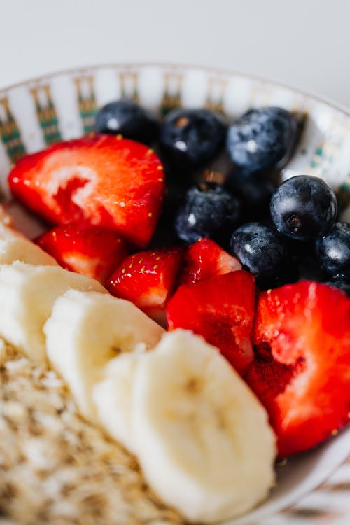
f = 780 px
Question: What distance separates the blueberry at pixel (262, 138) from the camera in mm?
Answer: about 183mm

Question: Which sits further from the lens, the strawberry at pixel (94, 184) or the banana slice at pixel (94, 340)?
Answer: the strawberry

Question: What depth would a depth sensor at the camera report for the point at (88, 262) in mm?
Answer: about 175mm

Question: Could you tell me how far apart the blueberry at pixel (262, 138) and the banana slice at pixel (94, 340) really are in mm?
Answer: about 66mm

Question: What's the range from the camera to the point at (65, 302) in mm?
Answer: about 153mm

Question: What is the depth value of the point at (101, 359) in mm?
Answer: about 149mm

